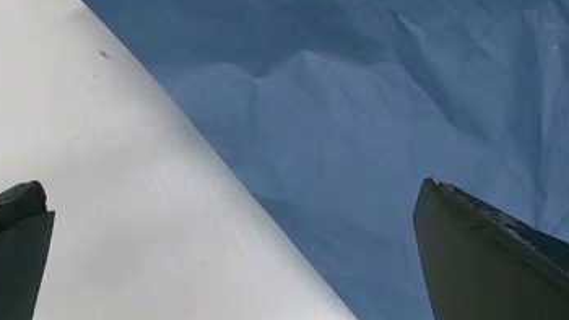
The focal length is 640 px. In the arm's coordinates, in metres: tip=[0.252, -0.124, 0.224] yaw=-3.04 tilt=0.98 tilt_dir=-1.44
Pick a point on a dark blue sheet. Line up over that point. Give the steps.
Dark blue sheet: at (392, 12)
Spot straight below the gripper: (251, 191)
Gap right in the picture ≈ 0.074 m
Gap up in the picture ≈ 0.095 m
Picture right, in the arm's axes = (cos(yaw), sin(yaw)) = (cos(-3.04), sin(-3.04)) = (-0.995, -0.101)
Picture up, in the arm's axes = (-sin(yaw), cos(yaw)) = (0.101, -0.995)
Move = gap right * picture right + gap up * picture up = 0.074 * (-0.995, -0.101) + 0.095 * (0.101, -0.995) = (-0.064, -0.102) m
Target = tip + move = (0.252, -0.124) + (-0.064, -0.102) = (0.188, -0.226) m
Distance to move = sqrt((-0.064)^2 + (-0.102)^2) = 0.120 m
Already lined up (within 0.02 m)? 0.120 >= 0.02, so no
